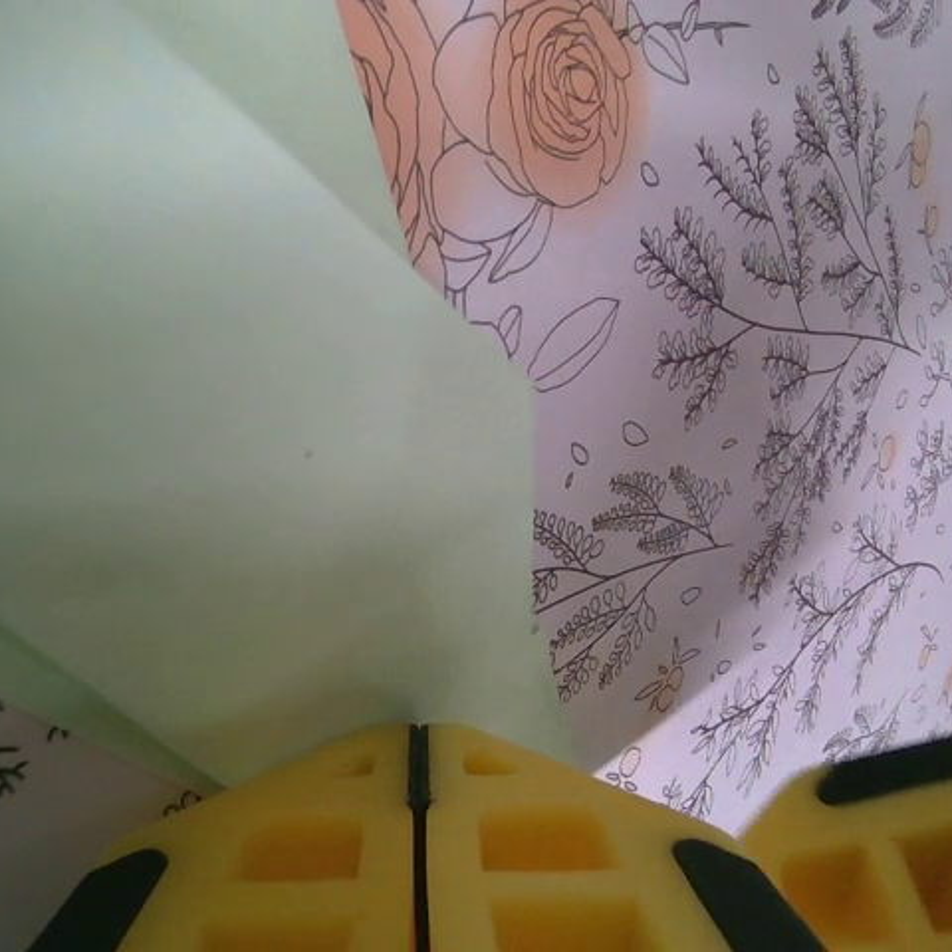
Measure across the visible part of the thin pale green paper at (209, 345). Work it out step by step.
Physical span: about 4.9 cm
Endpoints: (1, 622), (327, 189)
Span in pixels = sqrt((327 - 1)^2 + (622 - 189)^2) = 542 px
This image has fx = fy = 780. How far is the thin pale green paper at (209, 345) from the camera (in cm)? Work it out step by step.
Depth = focal length * physical span / span in pixels = 780 * 4.9 / 542 = 7.1 cm
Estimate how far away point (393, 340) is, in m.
0.08
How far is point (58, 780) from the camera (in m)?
0.07
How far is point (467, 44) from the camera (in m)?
0.08
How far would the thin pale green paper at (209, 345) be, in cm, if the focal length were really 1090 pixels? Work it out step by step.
Depth = focal length * physical span / span in pixels = 1090 * 4.9 / 542 = 9.9 cm
